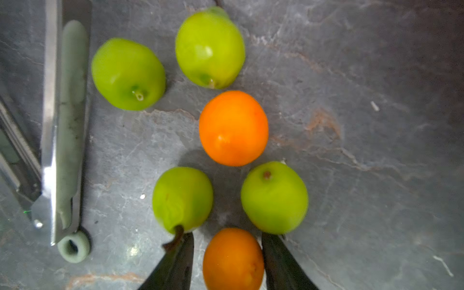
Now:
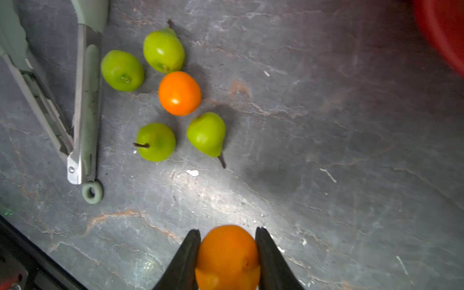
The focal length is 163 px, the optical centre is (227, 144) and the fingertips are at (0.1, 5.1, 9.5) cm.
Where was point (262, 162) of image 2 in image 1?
[344, 236]
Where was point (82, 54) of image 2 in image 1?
[54, 37]
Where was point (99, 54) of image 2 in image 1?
[87, 40]
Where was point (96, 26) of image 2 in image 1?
out of view
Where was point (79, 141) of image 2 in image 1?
[52, 182]
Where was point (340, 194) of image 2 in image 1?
out of view
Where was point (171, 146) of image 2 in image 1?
[208, 208]
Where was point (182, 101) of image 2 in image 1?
[240, 144]
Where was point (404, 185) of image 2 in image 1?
out of view
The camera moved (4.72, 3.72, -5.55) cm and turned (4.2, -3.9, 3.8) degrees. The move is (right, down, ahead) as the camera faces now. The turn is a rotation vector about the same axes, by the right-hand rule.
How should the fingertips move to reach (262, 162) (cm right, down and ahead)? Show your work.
Match in image 1: (344, 236)
Lens distortion: small
Corrected for the turn = (344, 236) rotated by (-4.2, 3.9, -3.8) degrees = (375, 249)
Parallax in x = 375 - 262 = 113 px
Pixels from centre = 375 - 227 = 148 px
Depth = (focal length · move right - pixels from centre · move ahead) / parallax = (163 · 4.72 - 148 · (-5.55)) / 113 = (769.36 - (-821.4)) / 113 = 1590.76 / 113 = 14.1 cm
Right of the camera ≈ 3.0 cm
Down from the camera ≈ 1.4 cm
Offset = (right, down, depth) - fingertips = (3.0, 1.4, 14.1) - (0.1, 5.1, 9.5) = (2.9, -3.7, 4.6) cm
Would closing now pinch that exact spot? no
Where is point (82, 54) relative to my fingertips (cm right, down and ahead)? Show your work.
Match in image 1: (54, 37)
Lens distortion: small, but non-square pixels can throw off triangulation
Depth by eye ≈ 14.3 cm
Right of the camera ≈ -12.8 cm
Down from the camera ≈ -7.4 cm
Offset = (right, down, depth) - fingertips = (-12.8, -7.4, 14.3) - (0.1, 5.1, 9.5) = (-12.9, -12.5, 4.8) cm
Would closing now pinch that exact spot? no
